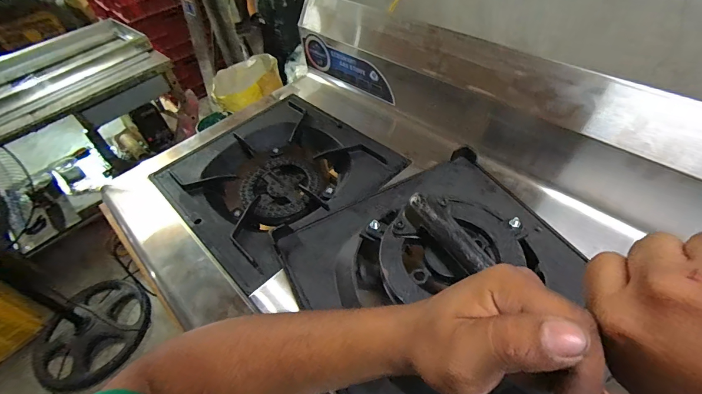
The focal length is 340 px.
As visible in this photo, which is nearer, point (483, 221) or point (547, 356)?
point (547, 356)

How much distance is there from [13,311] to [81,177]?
683mm

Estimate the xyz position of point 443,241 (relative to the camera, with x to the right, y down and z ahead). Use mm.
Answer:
(84, 41, 315)

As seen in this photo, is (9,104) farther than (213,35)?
No

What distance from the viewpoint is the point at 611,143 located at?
37.6 centimetres

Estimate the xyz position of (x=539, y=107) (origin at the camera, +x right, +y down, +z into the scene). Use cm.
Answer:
(22.5, -10.6, 41.0)

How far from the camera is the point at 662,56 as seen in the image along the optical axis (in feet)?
2.702

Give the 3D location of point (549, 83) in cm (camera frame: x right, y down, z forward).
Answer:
(23.1, -13.3, 40.0)

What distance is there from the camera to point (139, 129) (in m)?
1.857

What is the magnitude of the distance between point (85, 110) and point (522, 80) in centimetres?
167.4

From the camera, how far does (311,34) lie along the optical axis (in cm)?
64.6

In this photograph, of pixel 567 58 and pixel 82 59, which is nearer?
pixel 567 58

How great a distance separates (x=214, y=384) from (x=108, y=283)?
1.679 m

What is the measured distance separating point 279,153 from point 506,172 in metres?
0.375

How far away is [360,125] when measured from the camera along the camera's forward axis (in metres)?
0.659

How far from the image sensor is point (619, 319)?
0.476ft

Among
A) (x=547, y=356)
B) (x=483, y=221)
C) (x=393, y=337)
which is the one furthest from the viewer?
(x=483, y=221)

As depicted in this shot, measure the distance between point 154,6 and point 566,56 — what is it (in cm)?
243.5

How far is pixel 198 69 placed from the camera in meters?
2.294

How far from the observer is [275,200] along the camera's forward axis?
56.0 centimetres

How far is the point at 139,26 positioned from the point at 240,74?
98.0 cm

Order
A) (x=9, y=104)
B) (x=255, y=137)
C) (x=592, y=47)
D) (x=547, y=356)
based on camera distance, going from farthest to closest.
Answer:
(x=9, y=104)
(x=592, y=47)
(x=255, y=137)
(x=547, y=356)

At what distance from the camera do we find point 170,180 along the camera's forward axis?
54.7 cm
